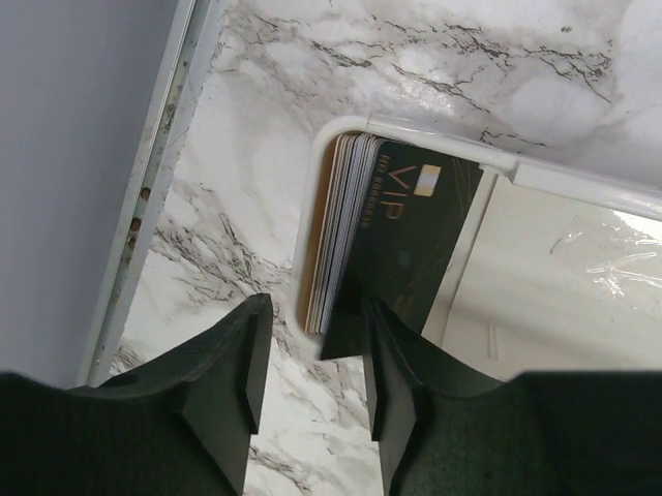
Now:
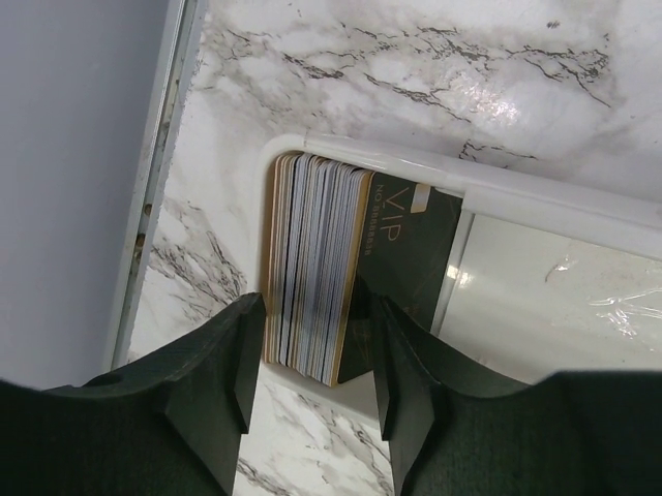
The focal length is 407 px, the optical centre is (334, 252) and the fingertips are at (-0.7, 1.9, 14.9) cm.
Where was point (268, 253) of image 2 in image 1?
[320, 226]
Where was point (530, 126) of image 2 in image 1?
[541, 117]
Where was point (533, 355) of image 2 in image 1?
[535, 320]
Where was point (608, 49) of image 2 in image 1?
[611, 53]
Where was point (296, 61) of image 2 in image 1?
[324, 49]
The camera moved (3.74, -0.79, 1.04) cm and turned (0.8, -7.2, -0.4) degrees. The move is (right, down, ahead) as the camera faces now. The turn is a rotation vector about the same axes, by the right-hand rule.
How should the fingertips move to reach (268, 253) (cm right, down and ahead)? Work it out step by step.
Same point in image 1: (320, 226)
Lens distortion: small
With the camera's turn undone = (320, 226) rotated by (-0.8, 7.2, 0.4) degrees = (371, 232)
Shift in x = 371 - 268 = 103 px
Pixels from centre = 371 - 334 = 37 px
Depth = (focal length · move right - pixels from centre · move ahead) / shift = (407 · 3.74 - 37 · 1.04) / 103 = (1522.18 - 38.48) / 103 = 1483.7 / 103 = 14.4 cm
Right of the camera = (x - centre x) · depth / focal length = (268 - 334) · 14.4 / 407 = -2.3 cm
Down from the camera = (y - centre y) · depth / focal length = (253 - 252) · 14.4 / 407 = 0.0 cm
Offset = (right, down, depth) - fingertips = (-2.3, 0.0, 14.4) - (-0.7, 1.9, 14.9) = (-1.6, -1.9, -0.5) cm
Would the fingertips close on that exact spot? maybe
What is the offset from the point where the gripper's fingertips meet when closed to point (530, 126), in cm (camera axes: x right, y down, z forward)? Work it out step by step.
Same point in image 1: (541, 117)
Lens distortion: small
With the camera's turn undone = (541, 117) rotated by (-0.8, 7.2, 0.4) degrees = (610, 115)
Shift in x = 610 - 530 = 80 px
Pixels from centre = 610 - 334 = 276 px
Depth = (focal length · move right - pixels from centre · move ahead) / shift = (407 · 3.74 - 276 · 1.04) / 80 = (1522.18 - 287.04) / 80 = 1235.14 / 80 = 15.4 cm
Right of the camera = (x - centre x) · depth / focal length = (530 - 334) · 15.4 / 407 = 7.4 cm
Down from the camera = (y - centre y) · depth / focal length = (126 - 252) · 15.4 / 407 = -4.8 cm
Offset = (right, down, depth) - fingertips = (7.4, -4.8, 15.4) - (-0.7, 1.9, 14.9) = (8.1, -6.7, 0.5) cm
Would the fingertips close on that exact spot? no
